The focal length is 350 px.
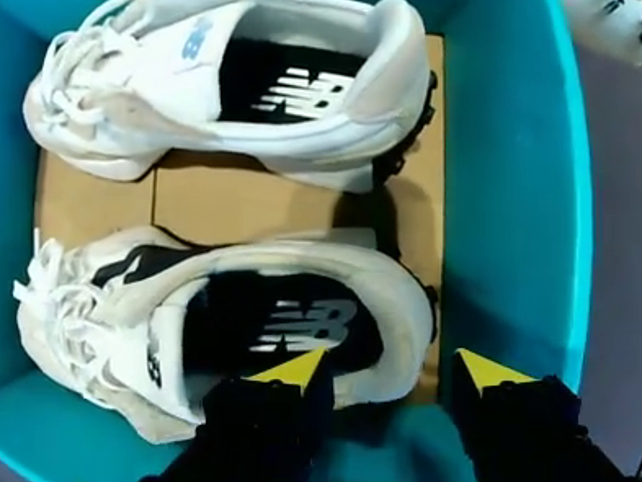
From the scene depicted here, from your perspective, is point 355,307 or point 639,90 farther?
point 639,90

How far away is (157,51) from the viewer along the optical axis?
0.134 m

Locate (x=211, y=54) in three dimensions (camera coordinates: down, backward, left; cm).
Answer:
(-7.3, -12.0, 4.8)

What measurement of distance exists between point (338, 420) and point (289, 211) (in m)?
0.145

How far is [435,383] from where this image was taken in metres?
0.226

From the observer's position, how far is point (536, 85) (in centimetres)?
10.9

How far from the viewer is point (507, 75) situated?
0.433 feet

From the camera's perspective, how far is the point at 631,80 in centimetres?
22.3

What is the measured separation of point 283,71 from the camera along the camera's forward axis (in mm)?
185

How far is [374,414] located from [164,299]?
16.6 centimetres

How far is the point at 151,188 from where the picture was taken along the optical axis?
9.07 inches

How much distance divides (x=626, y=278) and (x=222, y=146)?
13.58 inches

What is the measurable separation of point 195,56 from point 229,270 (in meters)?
0.090

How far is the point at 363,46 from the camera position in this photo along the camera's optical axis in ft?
0.524

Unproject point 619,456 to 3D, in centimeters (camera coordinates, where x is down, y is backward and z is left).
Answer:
(27.2, -22.9, -33.1)

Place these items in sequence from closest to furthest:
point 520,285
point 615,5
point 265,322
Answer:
point 520,285 → point 265,322 → point 615,5

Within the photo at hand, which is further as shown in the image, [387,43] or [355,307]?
[355,307]

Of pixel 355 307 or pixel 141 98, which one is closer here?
pixel 141 98

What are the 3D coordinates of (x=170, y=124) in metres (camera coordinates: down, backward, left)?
(-0.045, -0.124, 0.062)

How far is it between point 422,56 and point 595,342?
0.289 metres

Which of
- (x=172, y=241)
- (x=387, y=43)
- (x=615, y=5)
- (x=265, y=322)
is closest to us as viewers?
(x=387, y=43)

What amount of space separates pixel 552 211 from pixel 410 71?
0.076 metres

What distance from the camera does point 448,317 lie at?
0.704 feet
